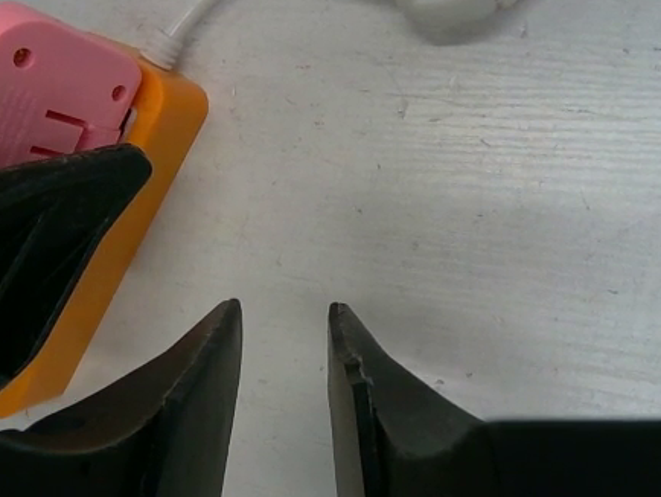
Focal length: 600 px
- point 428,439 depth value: 7.0 centimetres
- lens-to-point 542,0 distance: 19.9 centimetres
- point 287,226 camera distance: 23.1 centimetres
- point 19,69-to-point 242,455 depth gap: 7.5 centimetres
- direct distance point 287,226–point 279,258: 1.3 centimetres
